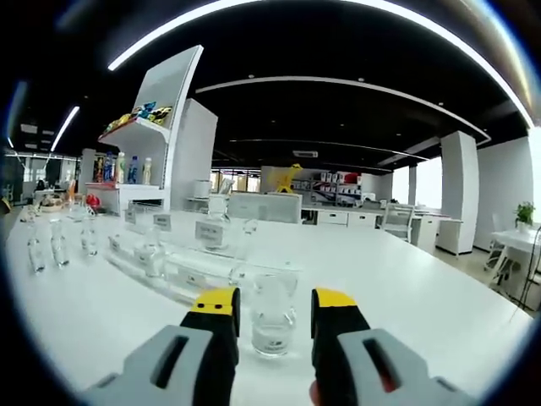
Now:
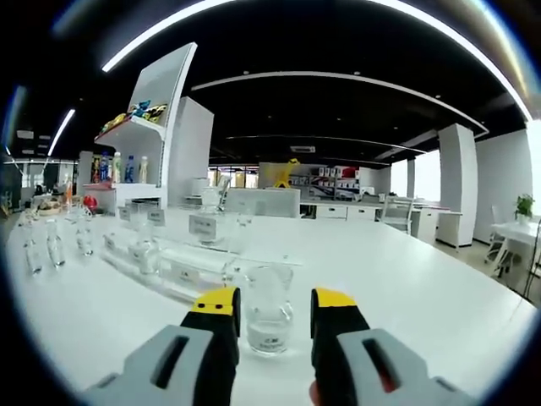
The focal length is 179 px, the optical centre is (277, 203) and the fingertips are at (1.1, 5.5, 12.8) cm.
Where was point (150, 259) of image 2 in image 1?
[155, 262]
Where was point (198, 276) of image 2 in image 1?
[204, 280]
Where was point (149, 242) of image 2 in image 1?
[154, 246]
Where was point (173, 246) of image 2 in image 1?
[179, 251]
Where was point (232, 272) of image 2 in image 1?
[237, 278]
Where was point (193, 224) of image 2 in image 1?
[200, 230]
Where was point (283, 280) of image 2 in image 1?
[288, 288]
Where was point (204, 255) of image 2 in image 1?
[210, 260]
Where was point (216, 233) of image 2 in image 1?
[222, 240]
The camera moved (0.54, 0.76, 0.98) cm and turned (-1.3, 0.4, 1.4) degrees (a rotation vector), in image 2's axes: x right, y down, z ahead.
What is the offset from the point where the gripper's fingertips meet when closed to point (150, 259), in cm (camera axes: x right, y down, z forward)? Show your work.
In image 1: (155, 262)
Lens distortion: too large to triangulate
Depth ~ 22.2 cm
Right of the camera ~ -20.3 cm
Down from the camera ~ 8.9 cm
From the fingertips = (right, down, depth) - fingertips = (-20.3, 8.9, 22.2) - (1.1, 5.5, 12.8) = (-21.4, 3.4, 9.4) cm
Is that point where the fingertips would close? no
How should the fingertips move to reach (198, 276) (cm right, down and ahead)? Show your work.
In image 1: (204, 280)
Lens distortion: too large to triangulate
Depth ~ 20.2 cm
Right of the camera ~ -10.2 cm
Down from the camera ~ 9.4 cm
From the fingertips = (right, down, depth) - fingertips = (-10.2, 9.4, 20.2) - (1.1, 5.5, 12.8) = (-11.3, 3.9, 7.4) cm
Is that point where the fingertips would close? no
